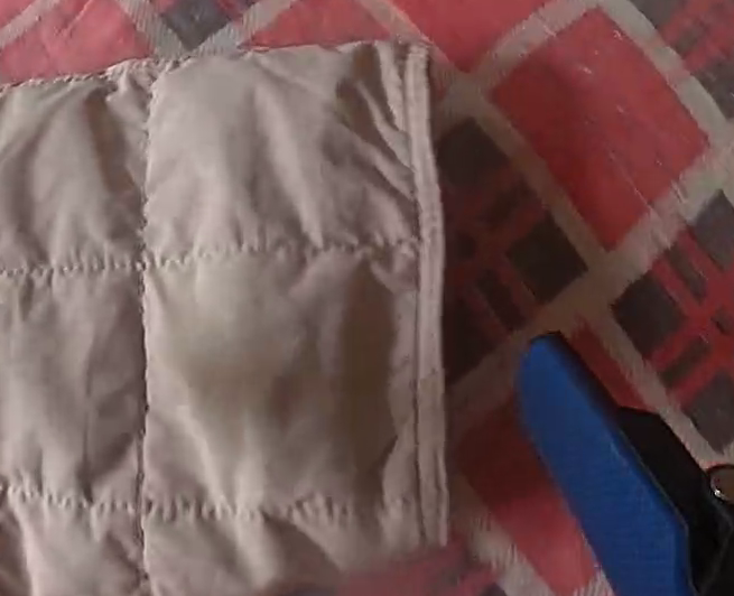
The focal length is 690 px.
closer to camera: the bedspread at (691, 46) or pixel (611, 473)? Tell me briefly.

Measured from the camera, the closer of the bedspread at (691, 46) and pixel (611, 473) is pixel (611, 473).

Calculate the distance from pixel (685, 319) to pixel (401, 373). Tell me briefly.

The estimated distance from pixel (401, 373) to pixel (685, 319) is 7.0 cm.

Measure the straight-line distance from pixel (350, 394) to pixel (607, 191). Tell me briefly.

The Euclidean distance from pixel (350, 394) to pixel (607, 191) measures 7.7 cm.

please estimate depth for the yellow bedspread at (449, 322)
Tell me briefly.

I can't answer that: there isn't a yellow bedspread in the photo.

